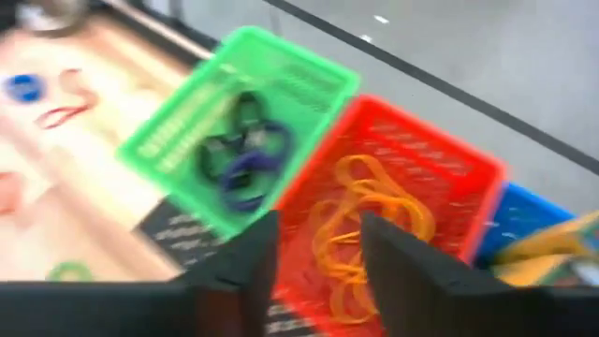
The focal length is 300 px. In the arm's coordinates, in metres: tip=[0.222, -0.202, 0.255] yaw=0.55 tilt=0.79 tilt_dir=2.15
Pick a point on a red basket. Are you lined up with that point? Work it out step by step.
Red basket: pixel (468, 178)
Going straight down, the gripper lands at: (316, 267)
Error right in the picture ≈ 0.111 m
Error up in the picture ≈ 0.059 m
Picture right, in the arm's axes = (cos(yaw), sin(yaw)) = (cos(0.55), sin(0.55)) = (0.853, 0.523)
Picture up, in the arm's axes = (-sin(yaw), cos(yaw)) = (-0.523, 0.853)
Move = error right * picture right + error up * picture up = 0.111 * (0.853, 0.523) + 0.059 * (-0.523, 0.853) = (0.064, 0.108) m
Goal = tip + move = (0.222, -0.202) + (0.064, 0.108) = (0.286, -0.094) m
Distance to move = sqrt(0.064^2 + 0.108^2) = 0.126 m
Lined up (within 0.02 m)? 0.126 >= 0.02, so no
